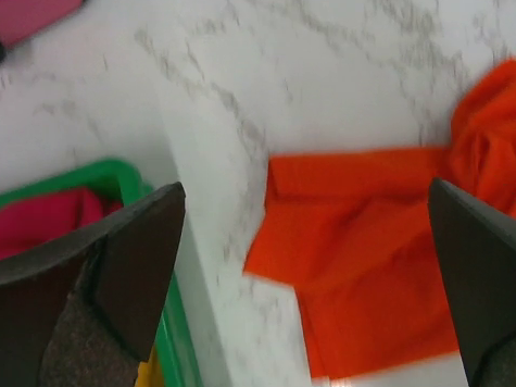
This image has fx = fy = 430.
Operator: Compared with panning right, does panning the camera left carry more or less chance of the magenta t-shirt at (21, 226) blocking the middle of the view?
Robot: more
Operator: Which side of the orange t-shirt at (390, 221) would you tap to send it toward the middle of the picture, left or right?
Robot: right
